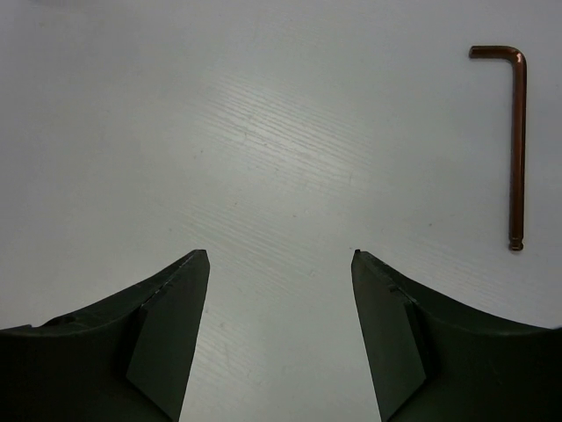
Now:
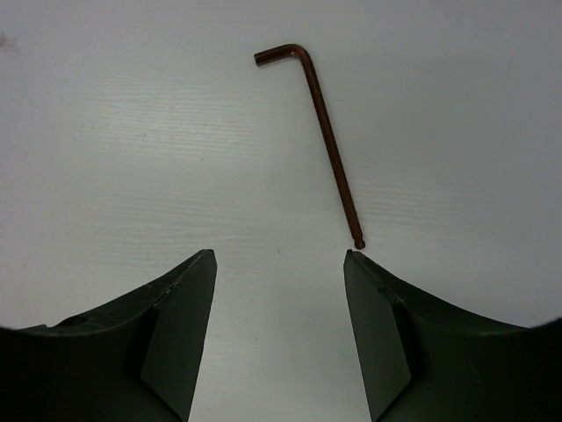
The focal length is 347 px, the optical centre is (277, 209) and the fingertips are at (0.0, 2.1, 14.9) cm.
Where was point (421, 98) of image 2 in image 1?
out of view
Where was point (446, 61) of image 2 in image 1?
out of view
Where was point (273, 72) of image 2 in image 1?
[483, 68]
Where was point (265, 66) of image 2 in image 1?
[477, 60]
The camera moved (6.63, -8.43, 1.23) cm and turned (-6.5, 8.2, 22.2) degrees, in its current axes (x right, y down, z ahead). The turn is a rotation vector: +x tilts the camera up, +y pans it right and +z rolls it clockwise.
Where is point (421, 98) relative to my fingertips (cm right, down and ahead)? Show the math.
Same point in image 1: out of view, so can't triangulate
Estimated depth ≈ 24.8 cm
Right of the camera = (x − centre x) × depth / focal length = (421 − 277) × 24.8 / 347 = 10.3 cm
Down from the camera = (y − centre y) × depth / focal length = (98 − 209) × 24.8 / 347 = -7.9 cm
Offset = (right, down, depth) − fingertips = (10.3, -7.9, 24.8) − (0.0, 2.1, 14.9) = (10.3, -10.0, 9.9) cm
If I closed now, would that point be between the fingertips? no
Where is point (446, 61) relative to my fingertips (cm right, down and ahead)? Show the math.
Same point in image 1: out of view, so can't triangulate
Estimated depth ≈ 24.6 cm
Right of the camera ≈ 12.1 cm
Down from the camera ≈ -10.6 cm
Offset = (right, down, depth) − fingertips = (12.1, -10.6, 24.6) − (0.0, 2.1, 14.9) = (12.1, -12.7, 9.7) cm
If I closed now, would that point be between the fingertips? no
